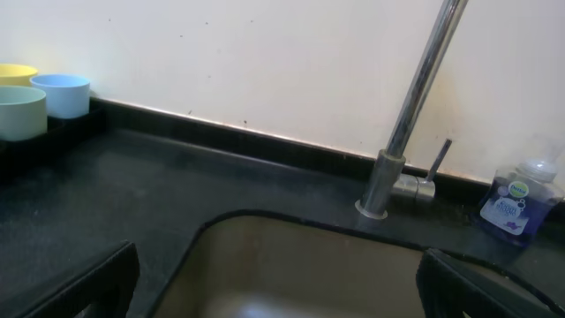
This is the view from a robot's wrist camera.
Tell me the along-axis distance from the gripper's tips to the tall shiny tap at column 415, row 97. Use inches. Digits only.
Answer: 11.1
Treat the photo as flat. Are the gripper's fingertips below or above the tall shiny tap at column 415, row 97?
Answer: below
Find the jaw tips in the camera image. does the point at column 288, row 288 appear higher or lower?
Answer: lower
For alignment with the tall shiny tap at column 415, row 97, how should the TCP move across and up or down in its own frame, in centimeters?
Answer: right: 16.0, then down: 2.5
